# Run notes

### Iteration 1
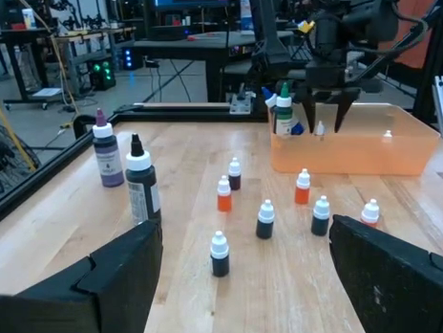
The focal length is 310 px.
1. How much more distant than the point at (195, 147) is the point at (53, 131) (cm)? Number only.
238.2

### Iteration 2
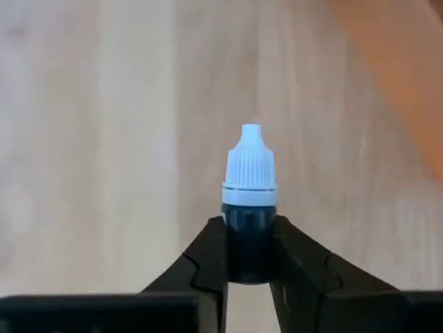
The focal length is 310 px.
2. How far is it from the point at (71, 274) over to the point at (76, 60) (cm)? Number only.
13.2
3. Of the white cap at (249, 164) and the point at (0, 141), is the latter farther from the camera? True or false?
True
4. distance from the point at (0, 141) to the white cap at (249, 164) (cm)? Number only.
17.9
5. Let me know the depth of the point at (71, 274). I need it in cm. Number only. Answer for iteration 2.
18.8
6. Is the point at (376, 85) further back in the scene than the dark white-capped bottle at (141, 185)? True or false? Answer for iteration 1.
True
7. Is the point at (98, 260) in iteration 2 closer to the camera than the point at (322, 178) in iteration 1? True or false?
True
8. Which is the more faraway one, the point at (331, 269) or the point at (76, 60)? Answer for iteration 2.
point at (76, 60)
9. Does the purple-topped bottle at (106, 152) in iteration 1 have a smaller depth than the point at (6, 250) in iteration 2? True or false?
False
